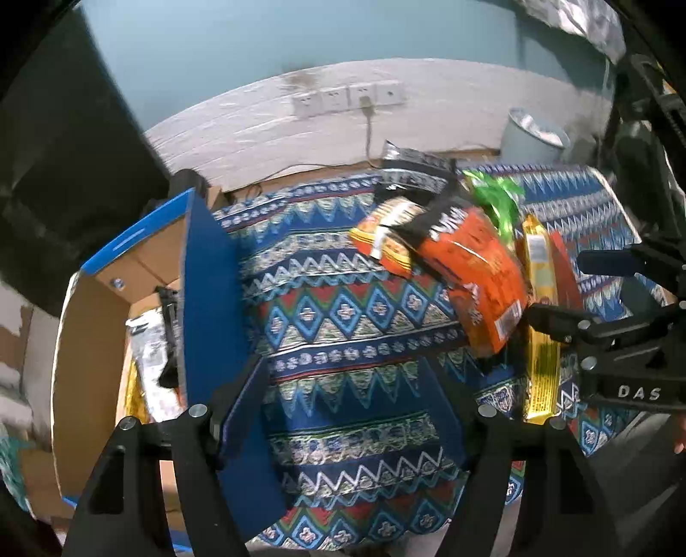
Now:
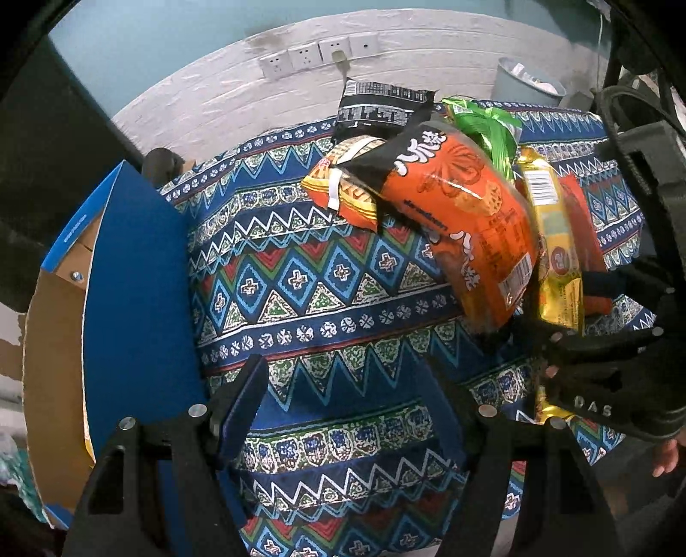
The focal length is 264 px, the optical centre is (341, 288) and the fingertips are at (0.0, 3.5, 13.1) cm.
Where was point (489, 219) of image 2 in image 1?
[491, 276]
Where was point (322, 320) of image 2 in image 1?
[365, 344]
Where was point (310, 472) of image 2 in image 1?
[351, 463]
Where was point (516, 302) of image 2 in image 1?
[508, 336]
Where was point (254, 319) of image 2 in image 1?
[311, 341]
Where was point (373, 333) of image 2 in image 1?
[402, 356]
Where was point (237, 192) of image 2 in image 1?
[292, 233]
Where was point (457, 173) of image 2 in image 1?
[472, 242]
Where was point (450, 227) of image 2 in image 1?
[463, 279]
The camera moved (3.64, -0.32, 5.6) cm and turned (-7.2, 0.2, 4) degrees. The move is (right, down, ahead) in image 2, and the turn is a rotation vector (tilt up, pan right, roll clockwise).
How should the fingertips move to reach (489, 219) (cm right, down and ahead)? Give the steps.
Same point in image 1: (491, 276)
Lens distortion: too large to triangulate
Depth ≈ 12.0 cm
Right of the camera ≈ 7.8 cm
Down from the camera ≈ -3.7 cm
Offset = (right, down, depth) - fingertips = (7.8, -3.7, 12.0) - (0.0, 3.5, 13.1) = (7.8, -7.2, -1.1) cm
Between the fingers? no
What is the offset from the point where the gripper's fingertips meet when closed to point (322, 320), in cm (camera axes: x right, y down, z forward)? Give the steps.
Same point in image 1: (365, 344)
Lens distortion: small
Without the rotation = (365, 344) rotated by (7.2, -0.2, -4) degrees = (366, 308)
Shift in x = 366 - 322 = 44 px
Pixels from centre = 366 - 341 = 25 px
Depth = (focal length · move right - pixels from centre · move ahead) / shift = (264 · 3.64 - 25 · 5.6) / 44 = (960.96 - 140) / 44 = 820.96 / 44 = 18.7 cm
Right of the camera = (x - centre x) · depth / focal length = (322 - 341) · 18.7 / 264 = -1.3 cm
Down from the camera = (y - centre y) · depth / focal length = (320 - 288) · 18.7 / 264 = 2.3 cm
Offset = (right, down, depth) - fingertips = (-1.3, 2.3, 18.7) - (0.0, 3.5, 13.1) = (-1.3, -1.2, 5.6) cm
Between the fingers? no
